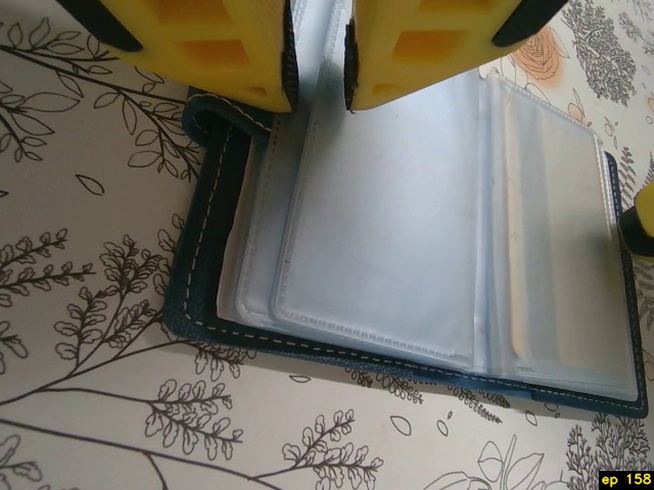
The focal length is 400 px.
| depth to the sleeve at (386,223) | 9.4 centimetres. |
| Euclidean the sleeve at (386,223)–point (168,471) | 6.7 centimetres. |
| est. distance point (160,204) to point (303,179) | 3.0 centimetres. |
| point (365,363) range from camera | 9.2 centimetres. |
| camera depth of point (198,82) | 7.4 centimetres. |
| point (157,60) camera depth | 6.6 centimetres. |
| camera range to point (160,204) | 8.2 centimetres. |
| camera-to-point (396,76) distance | 7.3 centimetres. |
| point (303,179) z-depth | 8.4 centimetres. |
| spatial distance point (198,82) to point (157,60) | 1.0 centimetres. |
